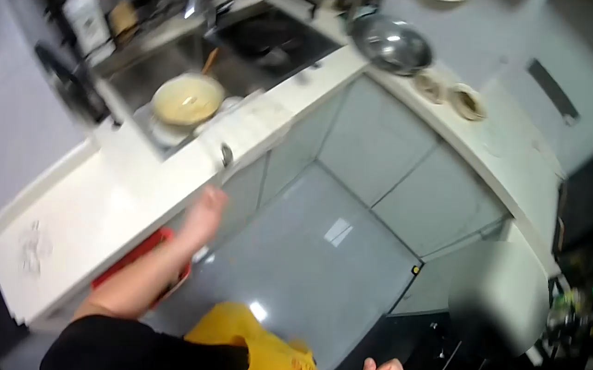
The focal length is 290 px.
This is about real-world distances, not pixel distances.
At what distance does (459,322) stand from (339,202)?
94.4cm

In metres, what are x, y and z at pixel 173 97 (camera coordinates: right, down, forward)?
(-0.359, -0.261, 0.761)

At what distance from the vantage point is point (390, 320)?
4.048 ft

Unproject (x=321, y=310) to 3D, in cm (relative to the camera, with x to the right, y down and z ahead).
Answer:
(16.2, 72.5, 153.9)

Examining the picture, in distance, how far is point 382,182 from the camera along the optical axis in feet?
4.612

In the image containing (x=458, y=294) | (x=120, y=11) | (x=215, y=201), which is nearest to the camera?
(x=215, y=201)

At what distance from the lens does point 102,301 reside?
0.996 ft

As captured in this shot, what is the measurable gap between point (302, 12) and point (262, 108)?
55.5 centimetres

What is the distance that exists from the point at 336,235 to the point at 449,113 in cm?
90.6

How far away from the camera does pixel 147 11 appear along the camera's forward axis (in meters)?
0.675

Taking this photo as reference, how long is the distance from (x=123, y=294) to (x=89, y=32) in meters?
0.636

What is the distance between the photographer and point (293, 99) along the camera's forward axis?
79.0 centimetres

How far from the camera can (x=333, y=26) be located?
98.9cm

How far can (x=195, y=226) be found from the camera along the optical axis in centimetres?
44.2

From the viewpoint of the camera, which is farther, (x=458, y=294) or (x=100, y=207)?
(x=458, y=294)

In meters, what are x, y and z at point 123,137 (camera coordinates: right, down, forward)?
(-0.447, -0.124, 0.637)

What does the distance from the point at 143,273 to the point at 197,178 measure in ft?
1.070

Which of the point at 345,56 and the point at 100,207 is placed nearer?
the point at 100,207

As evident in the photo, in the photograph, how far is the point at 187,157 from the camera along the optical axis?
2.149ft

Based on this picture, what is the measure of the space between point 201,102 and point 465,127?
94.0cm

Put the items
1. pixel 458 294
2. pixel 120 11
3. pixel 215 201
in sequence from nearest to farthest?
pixel 215 201
pixel 120 11
pixel 458 294

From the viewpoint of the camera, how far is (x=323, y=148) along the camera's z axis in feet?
5.028
